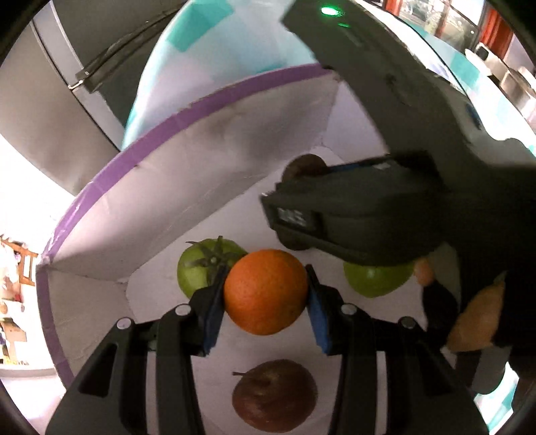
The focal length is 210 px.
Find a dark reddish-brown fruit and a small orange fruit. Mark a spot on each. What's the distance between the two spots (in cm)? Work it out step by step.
Dark reddish-brown fruit: pixel (274, 398), depth ≈ 9.9 cm
Small orange fruit: pixel (265, 289), depth ≈ 8.6 cm
Offset in the image plane ≈ 8.8 cm
Depth offset = 9.9 - 8.6 = 1.3 cm
Total distance = sqrt(offset in the image plane^2 + depth offset^2) = sqrt(8.8^2 + 1.3^2) = 8.9 cm
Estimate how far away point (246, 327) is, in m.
0.090
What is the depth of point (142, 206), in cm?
13.6
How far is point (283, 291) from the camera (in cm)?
8.8
